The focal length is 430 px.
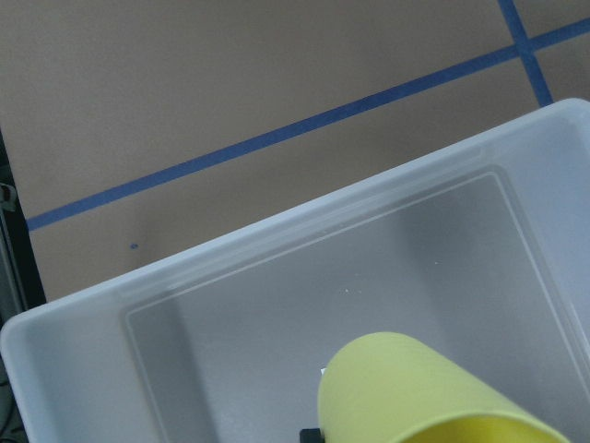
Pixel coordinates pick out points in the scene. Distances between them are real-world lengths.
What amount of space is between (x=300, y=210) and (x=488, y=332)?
178 mm

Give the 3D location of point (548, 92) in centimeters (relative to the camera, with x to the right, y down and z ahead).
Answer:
(18.0, -9.3, 30.4)

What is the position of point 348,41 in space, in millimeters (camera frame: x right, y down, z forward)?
(39, -136, 320)

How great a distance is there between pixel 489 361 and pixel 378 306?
3.32 inches

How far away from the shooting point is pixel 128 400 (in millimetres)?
316

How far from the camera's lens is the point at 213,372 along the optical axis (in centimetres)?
31.5

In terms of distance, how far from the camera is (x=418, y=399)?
0.134m

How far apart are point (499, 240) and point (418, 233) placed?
0.184 feet

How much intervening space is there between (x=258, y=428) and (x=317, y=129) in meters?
0.222

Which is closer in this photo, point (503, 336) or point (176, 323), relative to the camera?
point (503, 336)

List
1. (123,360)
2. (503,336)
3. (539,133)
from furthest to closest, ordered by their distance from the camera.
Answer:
(123,360) > (503,336) > (539,133)

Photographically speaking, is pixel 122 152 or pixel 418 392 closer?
pixel 418 392

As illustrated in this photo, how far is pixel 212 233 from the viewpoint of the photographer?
32.2cm

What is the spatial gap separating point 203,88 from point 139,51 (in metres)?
0.061

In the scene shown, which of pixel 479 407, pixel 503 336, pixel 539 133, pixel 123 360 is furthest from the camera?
pixel 123 360

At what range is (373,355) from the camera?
16.9 centimetres

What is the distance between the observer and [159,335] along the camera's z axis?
321mm

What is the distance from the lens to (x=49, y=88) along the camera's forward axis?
34.2 cm

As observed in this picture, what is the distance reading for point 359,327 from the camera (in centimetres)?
30.7

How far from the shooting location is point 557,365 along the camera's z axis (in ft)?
0.961

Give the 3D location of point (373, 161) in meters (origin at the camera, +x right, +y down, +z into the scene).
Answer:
(0.057, -0.046, 0.314)

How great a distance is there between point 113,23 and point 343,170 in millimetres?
217

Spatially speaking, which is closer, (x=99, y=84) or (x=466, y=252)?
(x=466, y=252)
